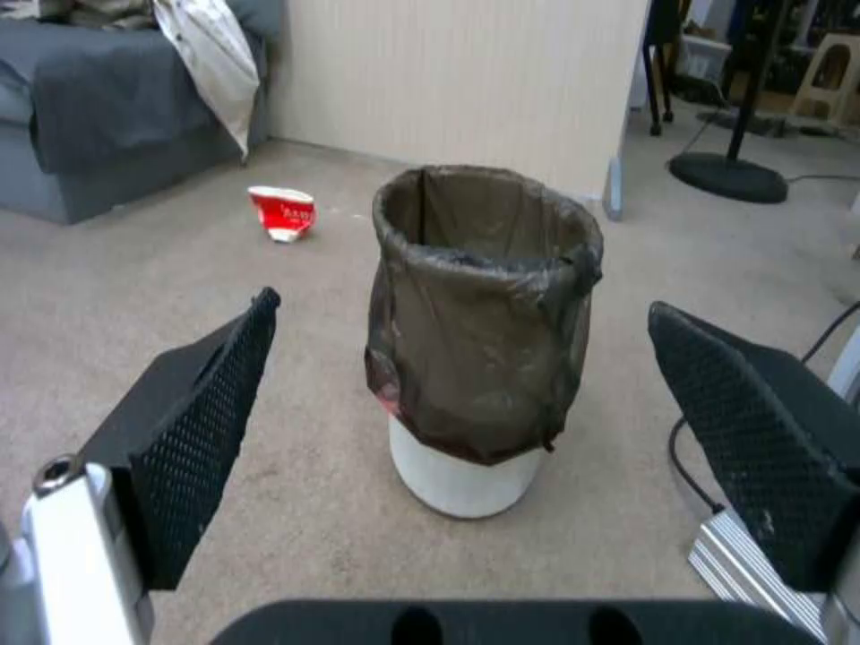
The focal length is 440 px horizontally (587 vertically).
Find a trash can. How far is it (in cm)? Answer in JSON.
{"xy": [484, 331], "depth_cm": 38.8}
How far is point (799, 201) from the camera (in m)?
1.563
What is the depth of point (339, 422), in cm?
57.5
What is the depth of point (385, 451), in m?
0.545
